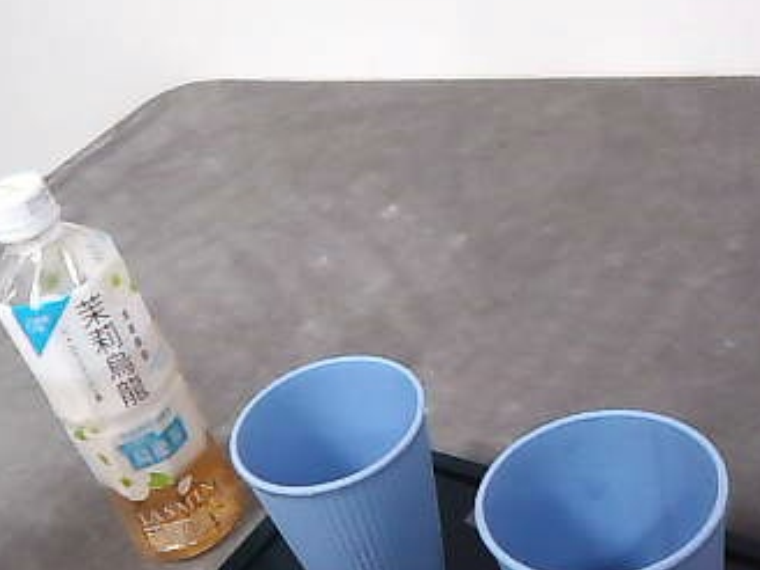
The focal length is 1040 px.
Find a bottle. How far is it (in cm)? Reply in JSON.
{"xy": [63, 293], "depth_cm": 45.3}
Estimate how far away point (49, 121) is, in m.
1.26
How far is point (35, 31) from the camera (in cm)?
115.1
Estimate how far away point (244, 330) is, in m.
0.70
